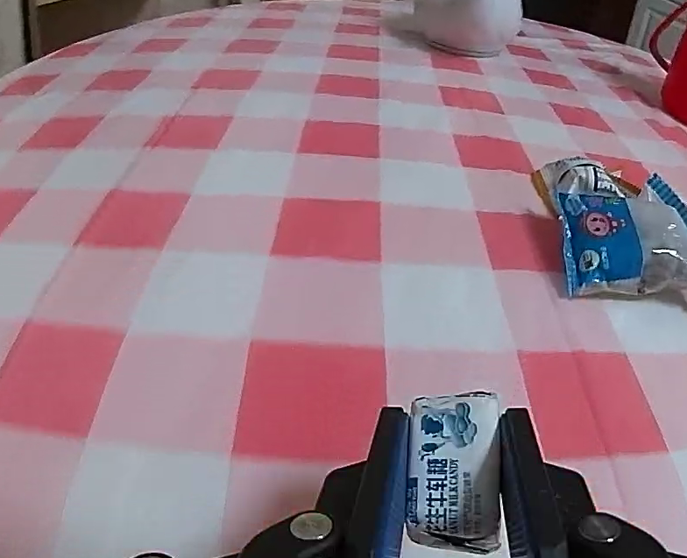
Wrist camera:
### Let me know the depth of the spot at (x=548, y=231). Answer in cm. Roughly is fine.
29

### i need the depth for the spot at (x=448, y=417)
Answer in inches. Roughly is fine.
4

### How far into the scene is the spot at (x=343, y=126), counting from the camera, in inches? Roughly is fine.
15

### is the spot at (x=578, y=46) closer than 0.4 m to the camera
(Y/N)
N

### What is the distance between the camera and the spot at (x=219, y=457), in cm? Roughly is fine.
17

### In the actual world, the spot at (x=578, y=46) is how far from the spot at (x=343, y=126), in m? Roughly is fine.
0.54

